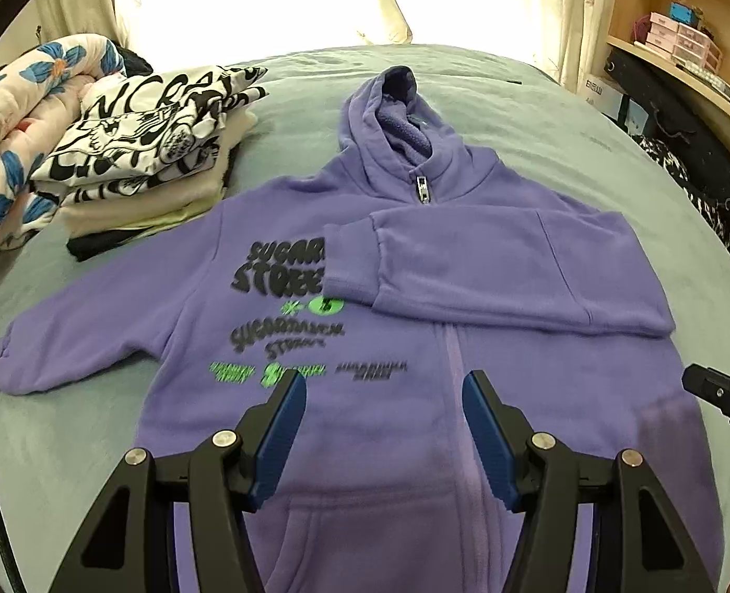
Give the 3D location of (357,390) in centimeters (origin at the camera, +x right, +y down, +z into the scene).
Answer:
(-0.5, 6.3, 21.0)

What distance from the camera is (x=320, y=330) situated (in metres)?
0.24

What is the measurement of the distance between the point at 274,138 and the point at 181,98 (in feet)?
0.52

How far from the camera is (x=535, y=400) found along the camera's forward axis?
0.20 m

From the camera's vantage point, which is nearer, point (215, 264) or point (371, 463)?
point (371, 463)

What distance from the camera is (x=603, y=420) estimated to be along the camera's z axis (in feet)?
0.59

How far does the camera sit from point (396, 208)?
0.31m

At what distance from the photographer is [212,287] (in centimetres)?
26.0

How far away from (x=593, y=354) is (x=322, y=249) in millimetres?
253

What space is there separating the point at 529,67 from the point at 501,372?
1.04 meters

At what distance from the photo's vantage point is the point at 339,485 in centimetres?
17.2

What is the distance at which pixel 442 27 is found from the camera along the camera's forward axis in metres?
0.80

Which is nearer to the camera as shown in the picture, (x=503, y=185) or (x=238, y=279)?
(x=238, y=279)

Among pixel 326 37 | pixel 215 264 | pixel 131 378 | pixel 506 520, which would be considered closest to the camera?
pixel 506 520

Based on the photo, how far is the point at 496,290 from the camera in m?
0.25

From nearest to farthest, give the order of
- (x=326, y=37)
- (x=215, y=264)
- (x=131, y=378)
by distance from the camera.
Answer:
(x=131, y=378)
(x=215, y=264)
(x=326, y=37)

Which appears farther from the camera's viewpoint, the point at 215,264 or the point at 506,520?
the point at 215,264

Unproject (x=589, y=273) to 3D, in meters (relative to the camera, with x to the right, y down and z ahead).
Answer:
(0.220, -0.023, 0.263)

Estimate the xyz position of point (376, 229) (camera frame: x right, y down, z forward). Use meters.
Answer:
(0.010, -0.061, 0.292)

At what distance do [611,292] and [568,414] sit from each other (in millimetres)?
142

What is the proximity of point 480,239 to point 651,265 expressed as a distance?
0.24 m

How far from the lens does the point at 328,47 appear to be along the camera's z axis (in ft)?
2.86

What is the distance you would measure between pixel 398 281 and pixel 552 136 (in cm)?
44.5
